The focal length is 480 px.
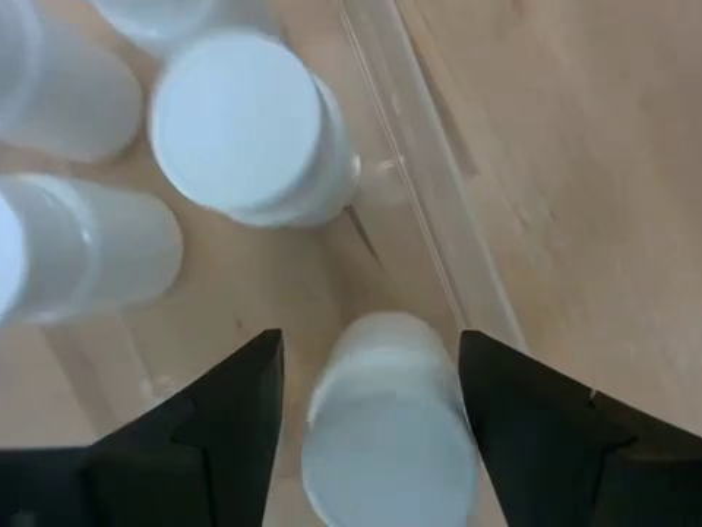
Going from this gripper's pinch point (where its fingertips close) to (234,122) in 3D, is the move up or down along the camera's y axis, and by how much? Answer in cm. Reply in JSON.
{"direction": "up", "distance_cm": 4.8}

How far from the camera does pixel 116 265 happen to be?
0.415 ft

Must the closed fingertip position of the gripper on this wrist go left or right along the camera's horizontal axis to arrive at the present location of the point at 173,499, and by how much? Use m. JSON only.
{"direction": "left", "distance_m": 0.023}

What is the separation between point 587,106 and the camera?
0.523 ft

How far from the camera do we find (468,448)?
0.09 metres

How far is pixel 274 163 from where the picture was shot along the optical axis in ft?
0.30

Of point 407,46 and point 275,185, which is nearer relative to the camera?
point 275,185

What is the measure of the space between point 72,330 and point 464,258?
0.15m

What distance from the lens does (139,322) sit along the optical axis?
6.93 inches

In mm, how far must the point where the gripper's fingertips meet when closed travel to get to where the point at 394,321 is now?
42

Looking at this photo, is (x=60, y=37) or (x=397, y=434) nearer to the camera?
(x=397, y=434)

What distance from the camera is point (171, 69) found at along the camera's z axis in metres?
0.09

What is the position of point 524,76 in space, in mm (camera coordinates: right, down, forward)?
(58, -62, 160)

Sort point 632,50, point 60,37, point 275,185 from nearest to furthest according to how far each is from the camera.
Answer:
point 275,185 → point 60,37 → point 632,50

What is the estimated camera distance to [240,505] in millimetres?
70

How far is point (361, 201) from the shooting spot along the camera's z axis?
0.17 m

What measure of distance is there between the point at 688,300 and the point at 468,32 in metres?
0.12

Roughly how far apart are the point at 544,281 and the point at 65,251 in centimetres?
14.5

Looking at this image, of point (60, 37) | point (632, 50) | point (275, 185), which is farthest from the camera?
point (632, 50)

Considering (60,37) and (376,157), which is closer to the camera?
(60,37)

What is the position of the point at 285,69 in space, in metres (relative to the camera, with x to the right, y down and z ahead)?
(-0.013, -0.037, 0.090)

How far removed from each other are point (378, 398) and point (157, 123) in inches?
2.76

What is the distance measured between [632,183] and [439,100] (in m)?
0.07

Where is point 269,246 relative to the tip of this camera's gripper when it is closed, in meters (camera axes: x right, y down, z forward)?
(-0.035, -0.026, 0.061)

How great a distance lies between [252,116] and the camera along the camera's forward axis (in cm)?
9.1

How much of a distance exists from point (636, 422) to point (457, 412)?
35 millimetres

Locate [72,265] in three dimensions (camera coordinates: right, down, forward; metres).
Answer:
(-0.068, 0.001, 0.111)
